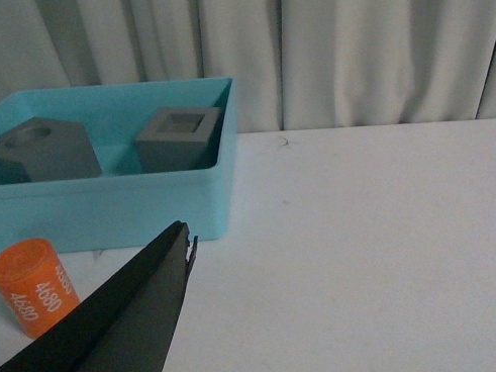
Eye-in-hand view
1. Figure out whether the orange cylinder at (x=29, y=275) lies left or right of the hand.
That's left.
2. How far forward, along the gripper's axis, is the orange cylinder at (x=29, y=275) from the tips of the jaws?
Roughly 14cm ahead of the tips.
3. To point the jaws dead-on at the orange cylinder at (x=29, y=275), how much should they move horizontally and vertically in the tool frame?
It's 23cm left and 19cm down.
